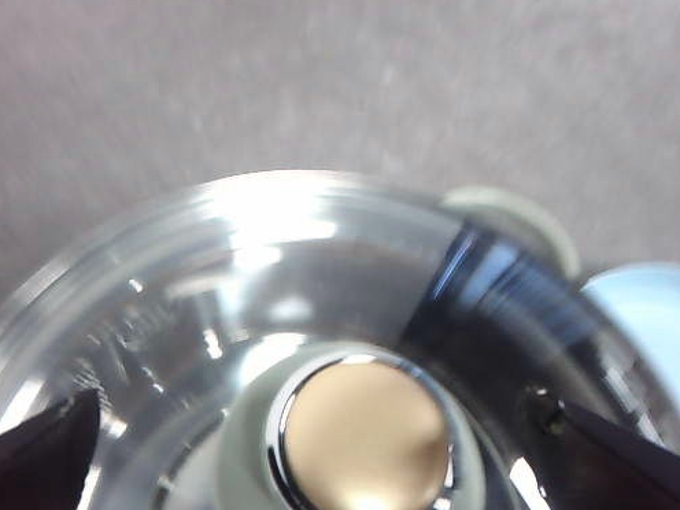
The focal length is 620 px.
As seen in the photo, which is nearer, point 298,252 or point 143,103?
point 298,252

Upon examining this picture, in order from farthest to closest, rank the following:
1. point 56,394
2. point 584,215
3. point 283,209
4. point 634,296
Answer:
point 584,215 > point 634,296 > point 283,209 > point 56,394

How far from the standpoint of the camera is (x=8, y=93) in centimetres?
43.6

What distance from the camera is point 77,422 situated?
11.4cm

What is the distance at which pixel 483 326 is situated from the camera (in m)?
0.26

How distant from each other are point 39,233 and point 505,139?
0.33 m

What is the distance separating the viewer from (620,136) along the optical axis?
1.622ft

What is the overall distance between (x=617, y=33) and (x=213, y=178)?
1.262 ft

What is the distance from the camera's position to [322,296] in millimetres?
260

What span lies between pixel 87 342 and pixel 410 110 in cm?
33.3

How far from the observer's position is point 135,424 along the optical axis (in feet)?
0.79

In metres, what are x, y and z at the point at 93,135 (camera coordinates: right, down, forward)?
(-0.169, -0.082, 0.425)

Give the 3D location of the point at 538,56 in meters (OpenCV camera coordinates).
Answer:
(0.164, -0.164, 0.534)

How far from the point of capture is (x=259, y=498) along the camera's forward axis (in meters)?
0.15

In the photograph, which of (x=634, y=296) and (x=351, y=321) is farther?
(x=634, y=296)

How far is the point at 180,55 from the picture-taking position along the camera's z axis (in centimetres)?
47.9

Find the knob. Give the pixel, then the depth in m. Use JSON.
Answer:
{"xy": [363, 451], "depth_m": 0.142}

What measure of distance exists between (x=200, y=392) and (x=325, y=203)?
0.10 metres
